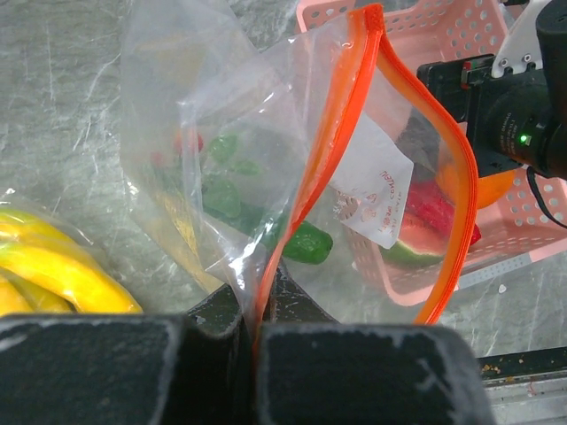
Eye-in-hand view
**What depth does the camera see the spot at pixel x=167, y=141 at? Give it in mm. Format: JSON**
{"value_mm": 325}

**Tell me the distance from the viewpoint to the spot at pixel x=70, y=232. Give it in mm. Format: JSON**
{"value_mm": 339}

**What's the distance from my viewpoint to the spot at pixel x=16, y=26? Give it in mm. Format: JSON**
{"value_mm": 358}

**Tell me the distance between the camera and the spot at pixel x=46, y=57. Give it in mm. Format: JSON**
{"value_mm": 358}

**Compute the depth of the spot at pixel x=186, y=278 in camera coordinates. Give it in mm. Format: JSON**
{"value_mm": 349}

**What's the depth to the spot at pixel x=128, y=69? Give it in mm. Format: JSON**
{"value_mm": 360}

